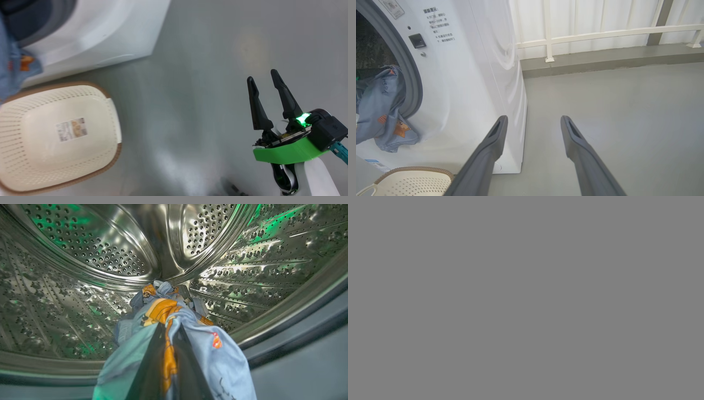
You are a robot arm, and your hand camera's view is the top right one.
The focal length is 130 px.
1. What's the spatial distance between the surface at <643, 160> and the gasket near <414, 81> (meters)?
My estimate is 0.663 m.
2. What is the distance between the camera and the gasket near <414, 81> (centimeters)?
That's 25.3 cm.
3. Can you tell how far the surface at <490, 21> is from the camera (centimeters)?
27.5 cm from the camera.
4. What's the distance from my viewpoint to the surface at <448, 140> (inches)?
13.0 in, roughly.
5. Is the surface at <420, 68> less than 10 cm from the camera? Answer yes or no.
no
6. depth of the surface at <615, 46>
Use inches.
Roughly 41.2 in from the viewpoint.
